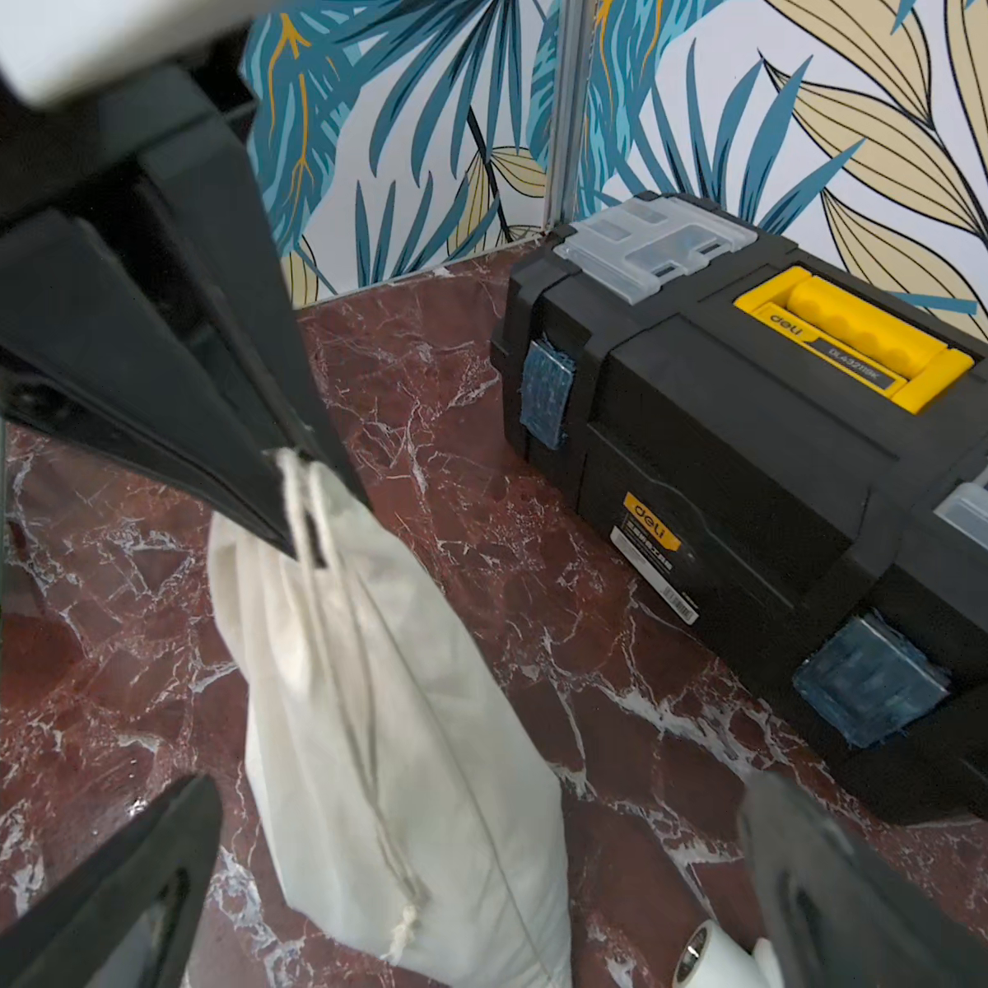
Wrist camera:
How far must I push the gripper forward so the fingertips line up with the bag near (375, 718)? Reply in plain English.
The approach-axis offset between the TCP and the bag near (375, 718) is 3.9 cm.
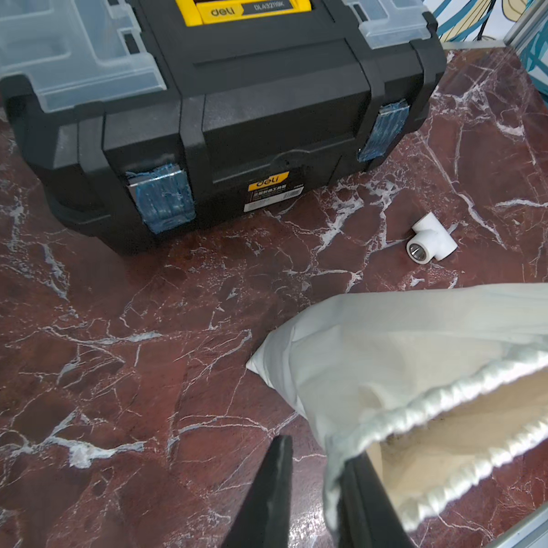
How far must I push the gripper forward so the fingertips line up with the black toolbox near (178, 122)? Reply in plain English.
The approach-axis offset between the TCP and the black toolbox near (178, 122) is 19.4 cm.
